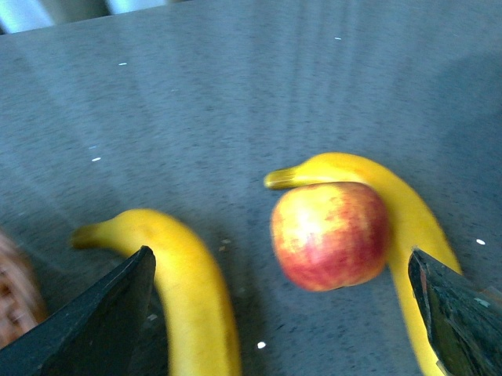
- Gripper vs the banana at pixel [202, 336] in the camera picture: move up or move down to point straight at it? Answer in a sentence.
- It has to go down to point at the banana at pixel [202, 336].
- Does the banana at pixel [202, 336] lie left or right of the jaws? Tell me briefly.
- Left, as far as I can tell.
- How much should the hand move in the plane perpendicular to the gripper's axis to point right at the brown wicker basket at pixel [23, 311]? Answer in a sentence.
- Slide 0.112 metres to the left and 0.049 metres down.
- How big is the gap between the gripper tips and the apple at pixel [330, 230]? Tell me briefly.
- 0.076 metres, roughly.
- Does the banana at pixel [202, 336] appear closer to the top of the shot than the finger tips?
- No.
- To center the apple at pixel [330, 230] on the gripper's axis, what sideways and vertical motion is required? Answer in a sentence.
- In gripper coordinates, pointing the fingers straight at the apple at pixel [330, 230] calls for a shift of 0.035 metres to the right and 0.033 metres down.
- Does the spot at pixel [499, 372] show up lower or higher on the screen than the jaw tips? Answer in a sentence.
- In the camera image, the spot at pixel [499, 372] appears lower than the jaw tips.
